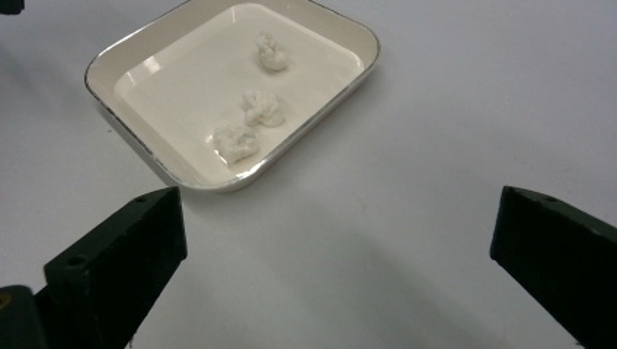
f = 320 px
From this vantage point, how far off is the point at x=434, y=333 (cm)? Leave out the unit.
=> 12.7
Relative to the point at x=457, y=294, how far back does the point at x=96, y=61 sit (cm)? Leave out the unit.
=> 6.9
How far back from the lens is the point at x=189, y=111 (cm)? Leave out the unit.
=> 19.7
Please tell me the depth of the point at x=54, y=197 as seen from the camera. Answer in cm. Leave out the unit.
=> 17.4
how far away is the point at x=322, y=98 from the camera in this shot
Answer in cm. Leave out the unit.
=> 19.4
the depth at the point at x=204, y=246 (cm)? Leave out the unit.
=> 15.3
how far away is the point at x=434, y=333 from the point at x=457, y=294
Answer in cm. Leave out the unit.
=> 2.0
Next, the distance between the point at x=204, y=246 and the point at x=54, y=197. Answer in cm. Leave out the unit.
=> 9.6
